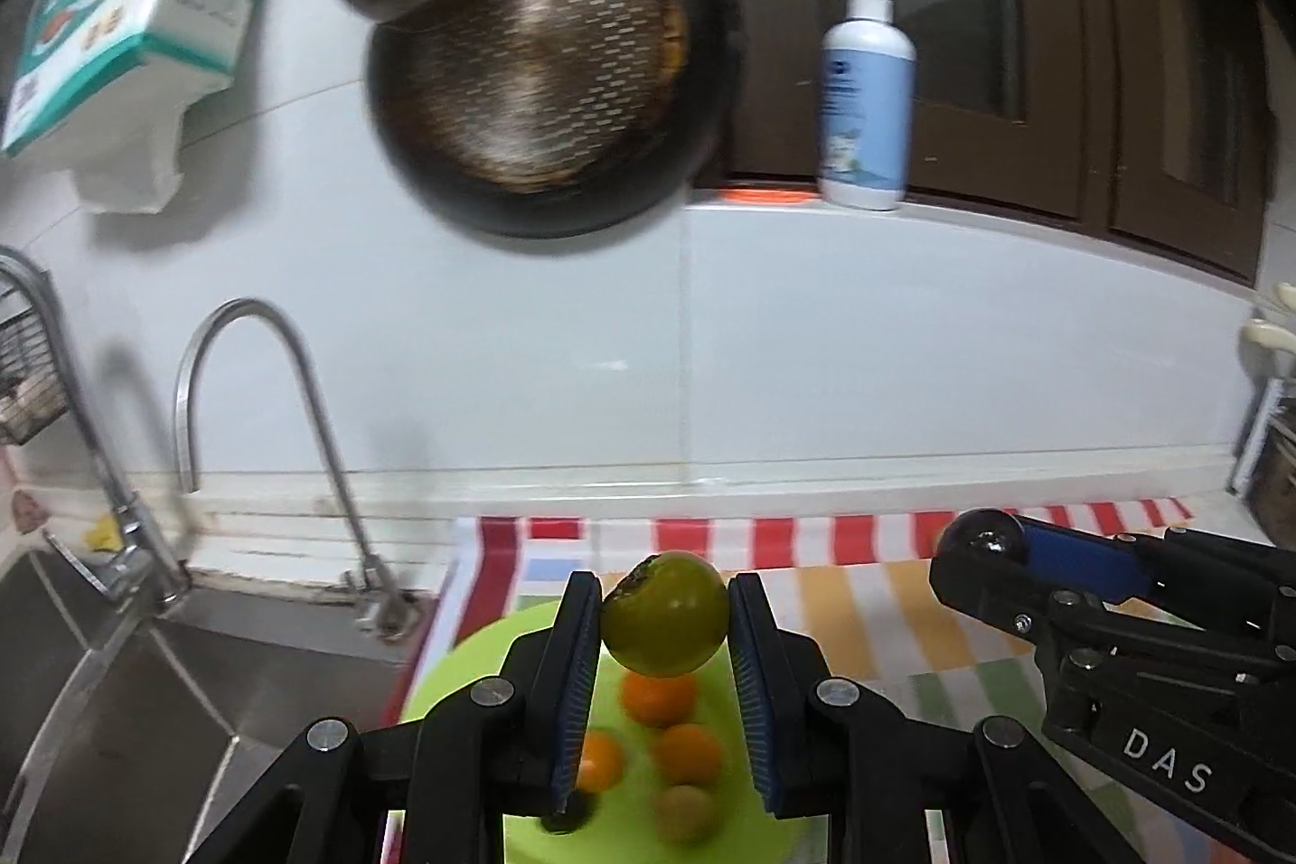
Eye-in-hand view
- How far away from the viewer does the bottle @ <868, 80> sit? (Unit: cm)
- Estimated at 28.3 centimeters.
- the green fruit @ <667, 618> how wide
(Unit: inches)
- Around 1.2 inches, I'd say.
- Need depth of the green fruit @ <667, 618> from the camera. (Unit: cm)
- Maybe 11.2 centimeters.
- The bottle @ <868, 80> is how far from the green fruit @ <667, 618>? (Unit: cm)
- approx 34.6 centimeters
